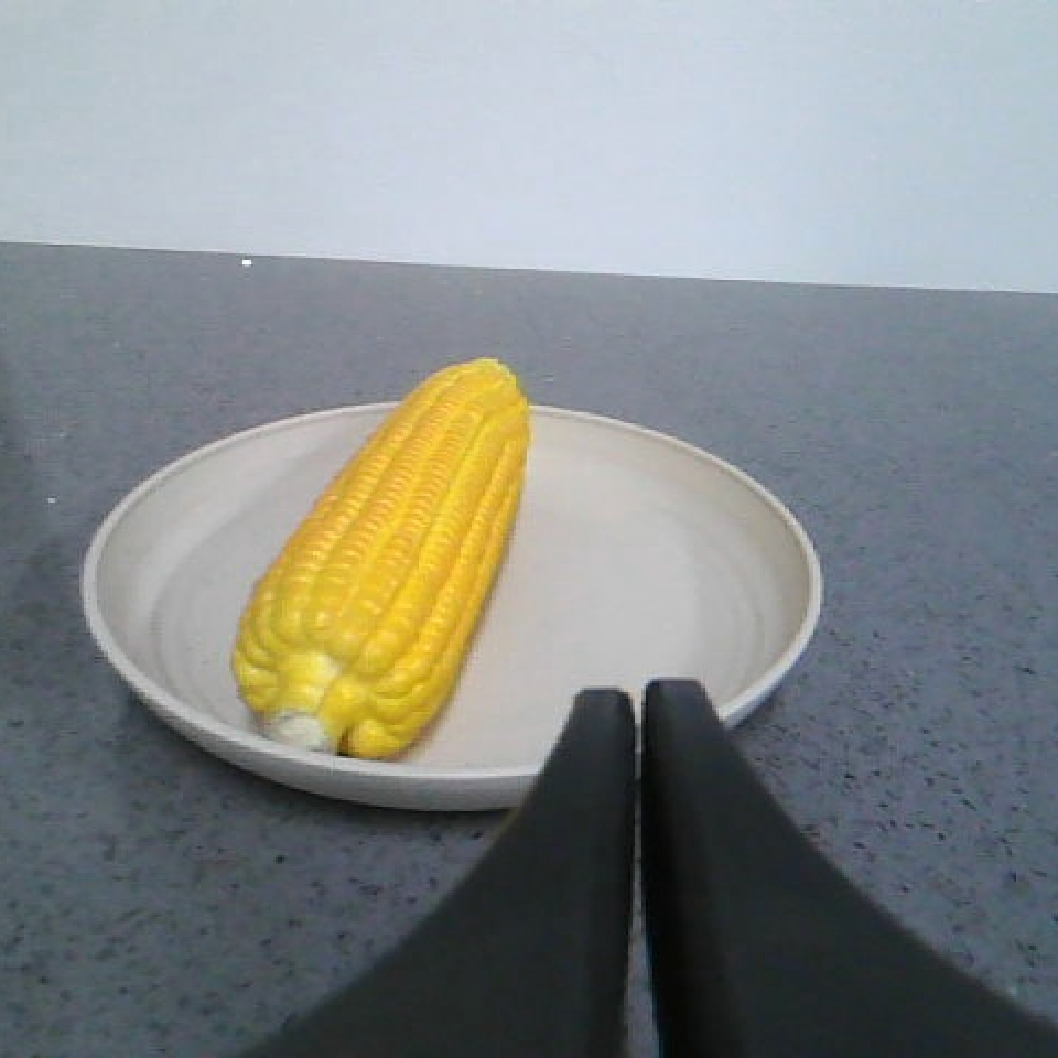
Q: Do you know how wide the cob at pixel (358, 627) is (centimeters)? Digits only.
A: 4.7
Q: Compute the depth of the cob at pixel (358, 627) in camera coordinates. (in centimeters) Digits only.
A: 23.1
